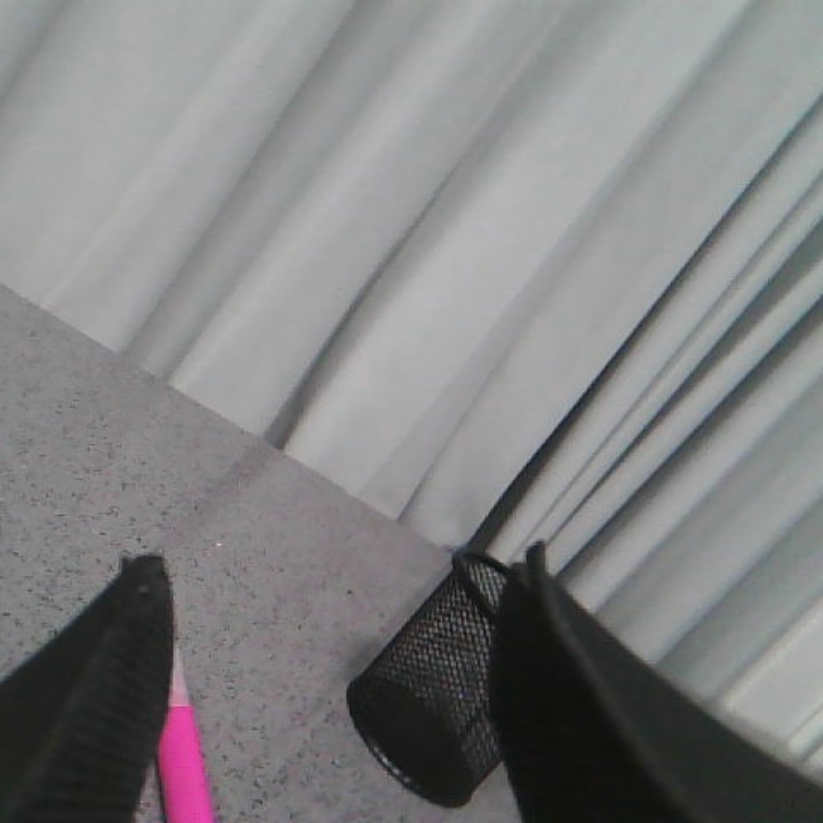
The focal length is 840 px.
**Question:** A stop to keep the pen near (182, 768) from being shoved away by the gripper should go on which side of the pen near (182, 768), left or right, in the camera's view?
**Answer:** left

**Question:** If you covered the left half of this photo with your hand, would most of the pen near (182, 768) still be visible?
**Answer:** no

